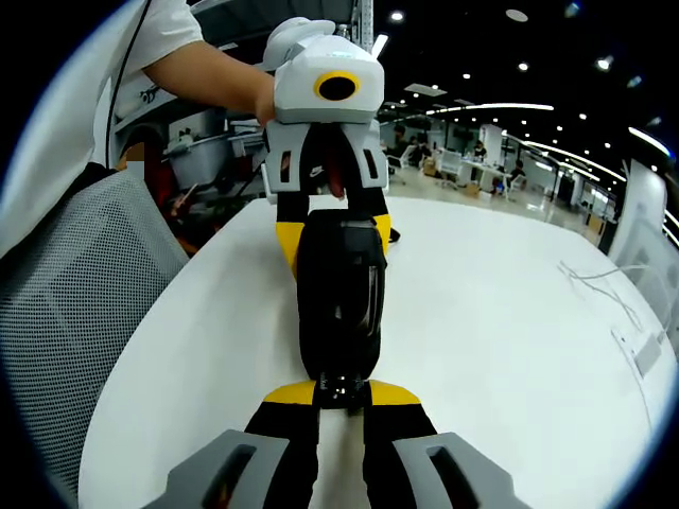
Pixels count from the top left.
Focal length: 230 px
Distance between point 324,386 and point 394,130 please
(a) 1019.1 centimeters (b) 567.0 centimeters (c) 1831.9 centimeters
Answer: (b)
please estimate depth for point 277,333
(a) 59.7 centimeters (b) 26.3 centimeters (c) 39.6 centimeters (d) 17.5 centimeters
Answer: (d)
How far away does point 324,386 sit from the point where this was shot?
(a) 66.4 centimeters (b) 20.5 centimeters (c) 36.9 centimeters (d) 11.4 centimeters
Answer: (d)
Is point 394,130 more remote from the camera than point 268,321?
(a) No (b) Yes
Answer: (b)
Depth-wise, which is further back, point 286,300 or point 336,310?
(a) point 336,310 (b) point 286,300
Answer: (b)
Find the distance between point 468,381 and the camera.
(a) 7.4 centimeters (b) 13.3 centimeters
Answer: (b)
